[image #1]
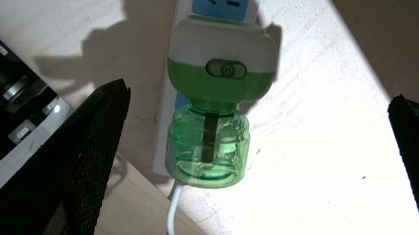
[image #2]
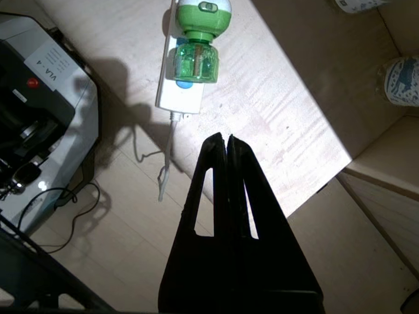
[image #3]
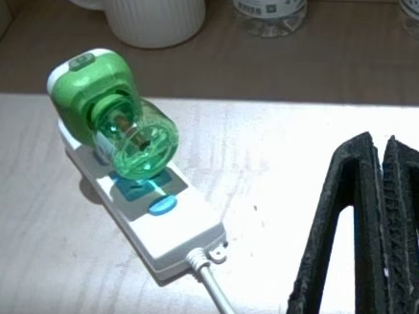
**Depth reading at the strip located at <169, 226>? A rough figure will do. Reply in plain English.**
The estimated depth of the strip located at <169, 226> from the camera is 44 cm.

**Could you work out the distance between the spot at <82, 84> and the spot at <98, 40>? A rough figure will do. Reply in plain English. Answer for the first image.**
The direct distance between the spot at <82, 84> and the spot at <98, 40> works out to 4 cm.

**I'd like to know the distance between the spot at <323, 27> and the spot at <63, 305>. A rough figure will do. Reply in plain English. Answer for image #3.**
In the real scene, the spot at <323, 27> and the spot at <63, 305> are separated by 34 cm, point to point.

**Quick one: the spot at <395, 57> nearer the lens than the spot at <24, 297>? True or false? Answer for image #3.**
false

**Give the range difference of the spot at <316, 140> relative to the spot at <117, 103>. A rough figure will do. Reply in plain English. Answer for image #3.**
The range offset of the spot at <316, 140> beyond the spot at <117, 103> is 7 cm.

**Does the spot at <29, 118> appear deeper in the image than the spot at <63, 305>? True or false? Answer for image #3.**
true

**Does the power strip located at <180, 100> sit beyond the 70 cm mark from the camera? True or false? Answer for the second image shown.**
false

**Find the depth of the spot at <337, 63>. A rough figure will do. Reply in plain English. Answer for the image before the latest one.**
The camera sees the spot at <337, 63> at a depth of 45 cm.

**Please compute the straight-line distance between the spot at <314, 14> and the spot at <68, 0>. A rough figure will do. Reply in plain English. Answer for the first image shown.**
Between the spot at <314, 14> and the spot at <68, 0>, the distance is 18 cm.

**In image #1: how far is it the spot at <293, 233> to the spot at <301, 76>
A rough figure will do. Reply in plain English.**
A string stretched from the spot at <293, 233> to the spot at <301, 76> would measure 17 cm.

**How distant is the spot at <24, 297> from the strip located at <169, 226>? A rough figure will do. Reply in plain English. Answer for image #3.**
The distance of the strip located at <169, 226> from the spot at <24, 297> is about 11 cm.

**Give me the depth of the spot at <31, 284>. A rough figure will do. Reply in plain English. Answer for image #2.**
The picture puts the spot at <31, 284> at a depth of 32 cm.

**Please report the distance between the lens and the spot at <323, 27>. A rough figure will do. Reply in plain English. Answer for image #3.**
The camera sees the spot at <323, 27> at a depth of 59 cm.

